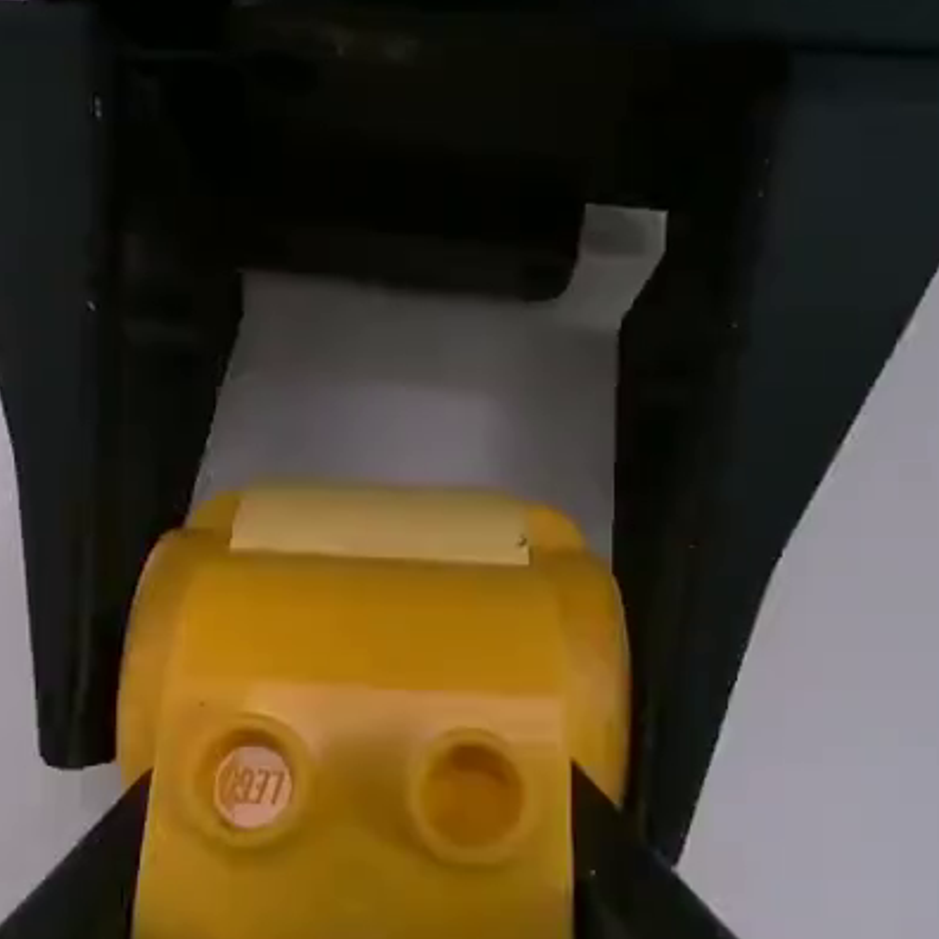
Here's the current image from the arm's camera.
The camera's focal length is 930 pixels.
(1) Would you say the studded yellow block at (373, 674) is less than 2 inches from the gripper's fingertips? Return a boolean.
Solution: True
